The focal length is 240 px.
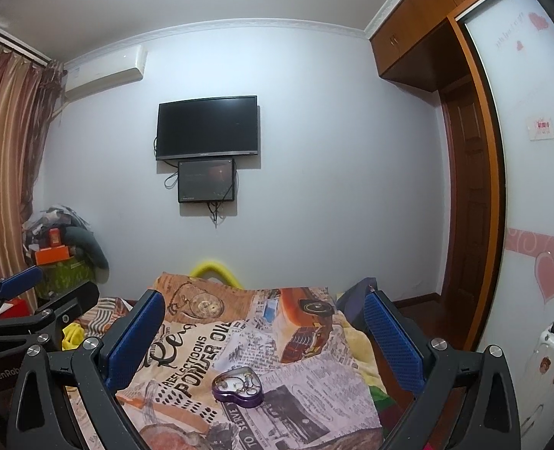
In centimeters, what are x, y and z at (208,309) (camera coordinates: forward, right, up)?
(79.0, -24.2, -30.5)

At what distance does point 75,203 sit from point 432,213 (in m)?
3.145

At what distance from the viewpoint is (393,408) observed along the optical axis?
0.316 meters

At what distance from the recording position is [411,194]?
1771 millimetres

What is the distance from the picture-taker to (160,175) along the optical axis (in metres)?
1.552

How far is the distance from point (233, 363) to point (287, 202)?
4.232ft

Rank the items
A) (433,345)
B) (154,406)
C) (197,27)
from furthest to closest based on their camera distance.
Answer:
(197,27) > (154,406) > (433,345)

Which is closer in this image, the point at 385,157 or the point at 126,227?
the point at 126,227

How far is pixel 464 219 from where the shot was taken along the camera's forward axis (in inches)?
61.25

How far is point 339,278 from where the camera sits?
1.772 metres

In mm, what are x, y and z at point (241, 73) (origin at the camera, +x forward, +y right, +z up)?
(1533, -250, 1155)

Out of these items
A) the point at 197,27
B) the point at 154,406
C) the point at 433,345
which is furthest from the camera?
the point at 197,27

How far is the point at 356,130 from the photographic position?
5.470 ft

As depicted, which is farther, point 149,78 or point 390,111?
point 390,111

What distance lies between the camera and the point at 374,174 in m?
1.717

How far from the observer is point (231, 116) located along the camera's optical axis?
1.500 meters

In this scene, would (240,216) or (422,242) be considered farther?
(422,242)

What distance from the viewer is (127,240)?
1563 millimetres

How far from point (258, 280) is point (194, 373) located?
129.3 centimetres

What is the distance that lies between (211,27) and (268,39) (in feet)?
1.695

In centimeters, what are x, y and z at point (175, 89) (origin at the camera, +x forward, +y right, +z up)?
(149.0, -76.1, 105.3)

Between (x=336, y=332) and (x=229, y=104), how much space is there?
1.522m

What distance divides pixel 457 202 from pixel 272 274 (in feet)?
5.657
